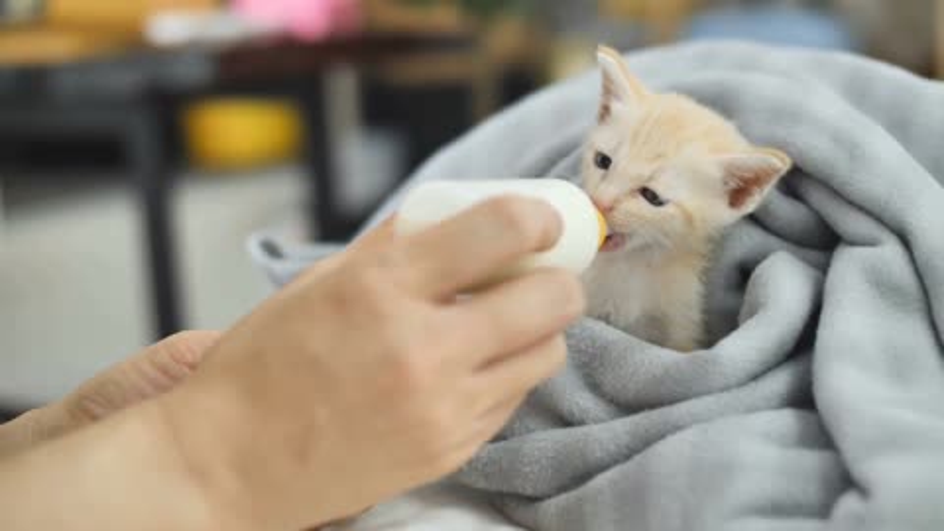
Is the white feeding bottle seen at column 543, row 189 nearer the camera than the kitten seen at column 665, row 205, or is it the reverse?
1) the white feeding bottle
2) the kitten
1
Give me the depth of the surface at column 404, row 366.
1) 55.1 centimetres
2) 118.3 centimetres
1
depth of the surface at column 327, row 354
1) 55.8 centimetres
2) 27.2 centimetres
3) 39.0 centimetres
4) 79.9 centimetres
1
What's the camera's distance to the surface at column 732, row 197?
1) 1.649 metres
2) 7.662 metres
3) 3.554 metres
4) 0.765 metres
4
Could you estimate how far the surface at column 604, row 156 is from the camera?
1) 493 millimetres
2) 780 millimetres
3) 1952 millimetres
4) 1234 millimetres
2
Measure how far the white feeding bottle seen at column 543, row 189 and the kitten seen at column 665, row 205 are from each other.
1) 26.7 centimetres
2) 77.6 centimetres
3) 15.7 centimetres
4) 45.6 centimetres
3
